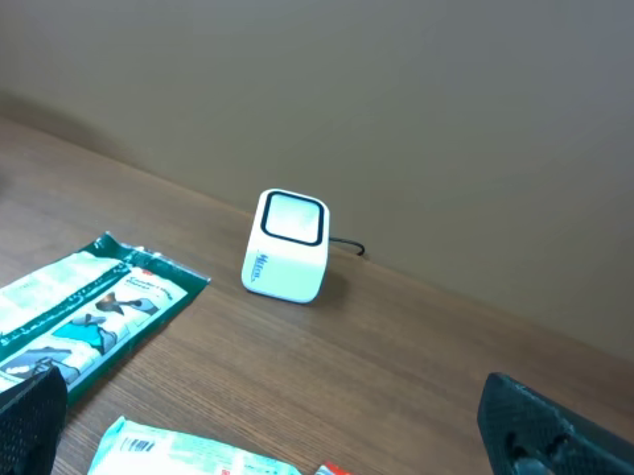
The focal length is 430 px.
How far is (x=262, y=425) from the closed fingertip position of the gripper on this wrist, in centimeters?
25.1

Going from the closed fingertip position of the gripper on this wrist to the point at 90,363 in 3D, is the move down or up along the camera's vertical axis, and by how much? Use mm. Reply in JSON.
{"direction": "down", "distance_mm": 57}

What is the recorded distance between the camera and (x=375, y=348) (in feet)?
1.48

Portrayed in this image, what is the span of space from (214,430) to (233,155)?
456mm

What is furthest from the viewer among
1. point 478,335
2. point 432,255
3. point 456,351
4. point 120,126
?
point 120,126

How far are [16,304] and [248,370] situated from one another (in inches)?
7.95

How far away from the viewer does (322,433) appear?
0.33 m

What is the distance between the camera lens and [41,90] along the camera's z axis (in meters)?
0.73

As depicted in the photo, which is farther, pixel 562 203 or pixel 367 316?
pixel 562 203

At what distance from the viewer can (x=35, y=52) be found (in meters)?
0.71

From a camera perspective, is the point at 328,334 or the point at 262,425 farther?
the point at 328,334

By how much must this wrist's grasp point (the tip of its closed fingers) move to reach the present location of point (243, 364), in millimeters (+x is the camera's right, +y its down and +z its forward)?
(-55, 77, 277)

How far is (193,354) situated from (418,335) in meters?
0.26

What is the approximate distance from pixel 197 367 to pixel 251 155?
1.263ft

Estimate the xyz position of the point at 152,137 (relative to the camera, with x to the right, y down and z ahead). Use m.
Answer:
(-0.278, -0.168, 0.697)

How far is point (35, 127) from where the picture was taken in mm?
767

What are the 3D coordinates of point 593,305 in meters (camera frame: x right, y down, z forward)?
(0.355, 0.088, 0.588)

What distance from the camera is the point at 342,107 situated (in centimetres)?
59.3

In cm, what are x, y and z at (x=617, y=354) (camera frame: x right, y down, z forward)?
(39.2, 15.4, 60.1)

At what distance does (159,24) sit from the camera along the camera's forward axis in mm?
628

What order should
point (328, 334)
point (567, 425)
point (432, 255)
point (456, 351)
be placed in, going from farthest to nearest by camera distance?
point (432, 255)
point (456, 351)
point (328, 334)
point (567, 425)

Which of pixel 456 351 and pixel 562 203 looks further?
pixel 562 203

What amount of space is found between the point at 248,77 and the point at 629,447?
62.6 cm

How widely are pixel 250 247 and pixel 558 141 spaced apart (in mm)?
386

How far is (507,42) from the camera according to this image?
0.52m

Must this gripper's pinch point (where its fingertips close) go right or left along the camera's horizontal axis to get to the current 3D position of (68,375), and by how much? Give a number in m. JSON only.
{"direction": "left", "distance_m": 0.159}

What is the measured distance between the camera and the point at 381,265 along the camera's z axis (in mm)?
641
